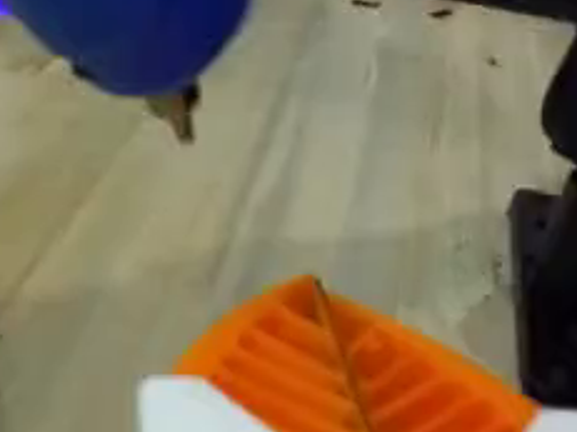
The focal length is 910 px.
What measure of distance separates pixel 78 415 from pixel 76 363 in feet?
0.110

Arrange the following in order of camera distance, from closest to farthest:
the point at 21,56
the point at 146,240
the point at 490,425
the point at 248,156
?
the point at 490,425
the point at 146,240
the point at 248,156
the point at 21,56

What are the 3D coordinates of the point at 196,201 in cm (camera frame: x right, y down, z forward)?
(-5.6, -0.9, 55.0)

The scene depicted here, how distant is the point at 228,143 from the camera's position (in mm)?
621

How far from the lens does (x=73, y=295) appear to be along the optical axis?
1.466 ft

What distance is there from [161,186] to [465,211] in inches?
7.50

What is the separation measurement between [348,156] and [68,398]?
311 millimetres

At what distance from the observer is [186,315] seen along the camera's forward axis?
0.453 m

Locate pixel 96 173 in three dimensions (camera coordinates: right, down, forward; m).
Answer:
(-0.118, -0.027, 0.552)

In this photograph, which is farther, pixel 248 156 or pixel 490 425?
pixel 248 156

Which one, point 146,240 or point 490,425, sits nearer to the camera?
point 490,425

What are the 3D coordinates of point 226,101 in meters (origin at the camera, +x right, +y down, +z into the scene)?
(-0.047, -0.084, 0.679)

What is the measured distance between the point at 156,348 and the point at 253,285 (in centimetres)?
7.8

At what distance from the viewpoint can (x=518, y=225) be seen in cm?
58.0

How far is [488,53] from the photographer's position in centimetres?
85.6

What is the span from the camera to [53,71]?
26.23 inches

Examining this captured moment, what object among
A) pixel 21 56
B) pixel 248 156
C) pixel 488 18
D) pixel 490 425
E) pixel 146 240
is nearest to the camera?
pixel 490 425

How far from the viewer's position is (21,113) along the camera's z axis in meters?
0.601

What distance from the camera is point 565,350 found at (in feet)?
1.545

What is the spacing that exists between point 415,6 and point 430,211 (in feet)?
1.327

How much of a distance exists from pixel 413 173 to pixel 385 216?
0.208ft

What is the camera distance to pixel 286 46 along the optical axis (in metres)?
0.793
